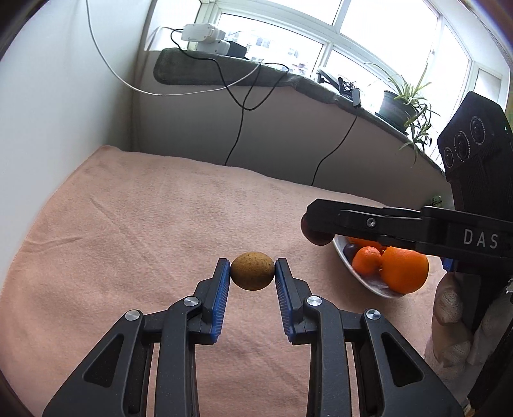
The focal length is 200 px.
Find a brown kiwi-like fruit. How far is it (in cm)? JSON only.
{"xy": [252, 271], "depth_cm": 11.0}
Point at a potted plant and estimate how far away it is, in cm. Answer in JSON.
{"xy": [405, 107], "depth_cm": 40.9}
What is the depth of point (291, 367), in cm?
13.2
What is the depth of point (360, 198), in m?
0.415
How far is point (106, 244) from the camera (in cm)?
16.7
